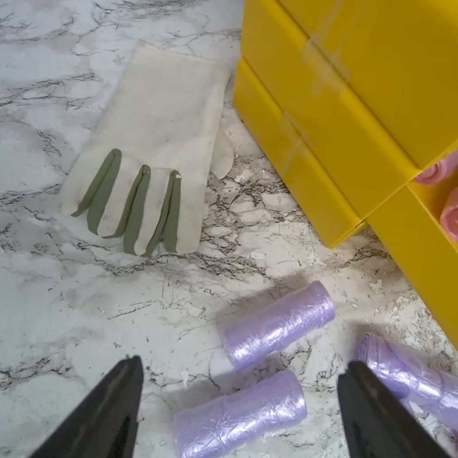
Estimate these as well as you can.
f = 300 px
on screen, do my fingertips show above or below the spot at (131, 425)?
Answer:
The fingertips appear above the spot at (131, 425) in the camera image.
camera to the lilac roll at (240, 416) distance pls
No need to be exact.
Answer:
It's 0.23 meters away.
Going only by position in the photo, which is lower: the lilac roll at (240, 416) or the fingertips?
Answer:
In the photo, the lilac roll at (240, 416) appears lower than the fingertips.
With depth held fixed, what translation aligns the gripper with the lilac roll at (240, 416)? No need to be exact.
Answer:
0.00 meters right and 0.15 meters down in the gripper's frame.
